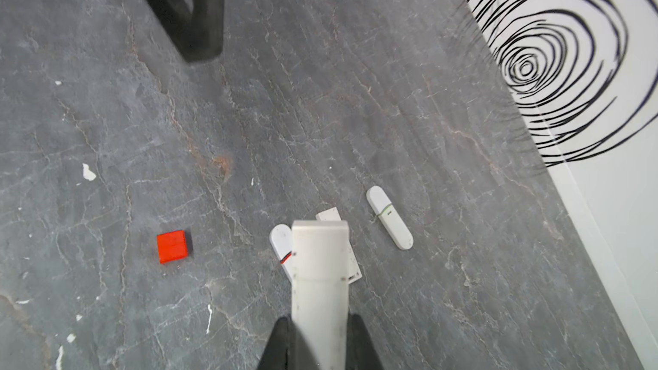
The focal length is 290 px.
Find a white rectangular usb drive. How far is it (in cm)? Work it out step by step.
Location: (379, 200)
Edge pixels: (371, 188), (408, 248)
Apparent span = sqrt((408 - 371)**2 + (248 - 188)**2) = 70 px
True span ~ 6.0 cm
Distance from the camera = focal length * true span / apparent span = 290 * 6.0 / 70 = 24.9 cm
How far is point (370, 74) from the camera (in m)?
0.32
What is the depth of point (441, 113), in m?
0.35
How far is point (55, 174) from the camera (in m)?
0.18
